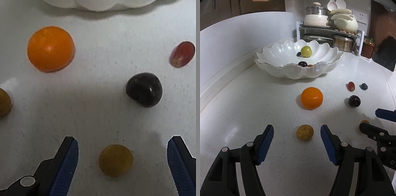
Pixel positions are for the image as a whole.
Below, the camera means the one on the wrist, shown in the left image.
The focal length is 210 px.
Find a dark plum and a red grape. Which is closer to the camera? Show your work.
Dark plum: at (144, 89), depth ≈ 15.8 cm
Red grape: at (182, 54), depth ≈ 19.0 cm
Depths: 15.8 < 19.0
Closer: dark plum
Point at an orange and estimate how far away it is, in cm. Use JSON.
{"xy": [50, 49], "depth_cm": 17.5}
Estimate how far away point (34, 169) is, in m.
0.139
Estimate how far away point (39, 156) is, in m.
0.145
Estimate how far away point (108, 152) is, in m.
0.131
